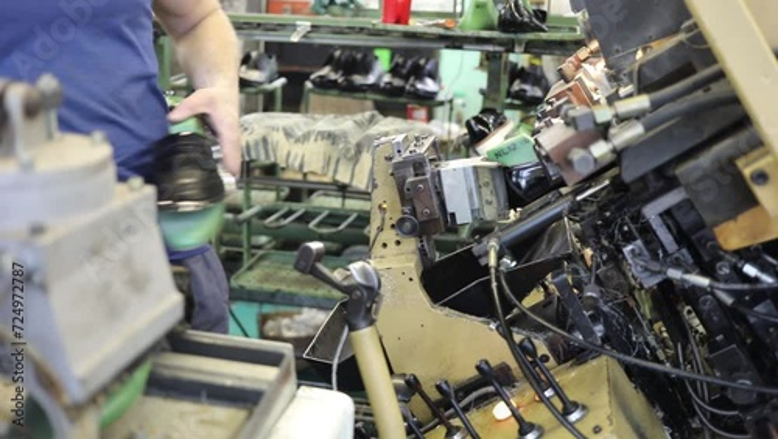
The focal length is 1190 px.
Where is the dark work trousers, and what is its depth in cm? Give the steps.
Location: (207, 291)
Endpoints: (201, 254), (215, 332)
Span in pixels = sqrt((215 - 201)^2 + (332 - 254)^2) = 79 px
Real span ≈ 15.8 cm
Depth = focal length * real span / span in pixels = 1190 * 15.8 / 79 = 238.0 cm
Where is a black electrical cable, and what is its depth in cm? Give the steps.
Location: (688, 108)
Endpoints: (640, 122), (735, 94)
Span in pixels = sqrt((735 - 640)^2 + (122 - 94)^2) = 99 px
Real span ≈ 17.0 cm
Depth = focal length * real span / span in pixels = 1190 * 17.0 / 99 = 204.3 cm
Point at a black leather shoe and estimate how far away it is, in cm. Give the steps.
Location: (185, 173)
Endpoints: (175, 134), (196, 209)
Span in pixels = sqrt((196 - 175)^2 + (209 - 134)^2) = 78 px
Real span ≈ 12.9 cm
Depth = focal length * real span / span in pixels = 1190 * 12.9 / 78 = 196.8 cm
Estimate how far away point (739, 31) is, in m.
1.96
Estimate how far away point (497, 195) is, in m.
2.62
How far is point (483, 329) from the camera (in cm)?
258.8
